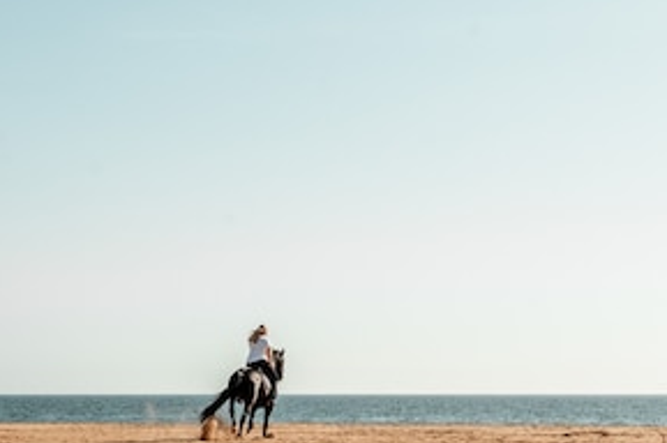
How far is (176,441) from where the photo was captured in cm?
2602

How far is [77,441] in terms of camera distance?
25.7m

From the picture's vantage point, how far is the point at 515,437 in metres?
27.0

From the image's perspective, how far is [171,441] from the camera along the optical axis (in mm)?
25956

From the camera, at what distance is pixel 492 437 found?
2691cm

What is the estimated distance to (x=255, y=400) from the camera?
27.3m
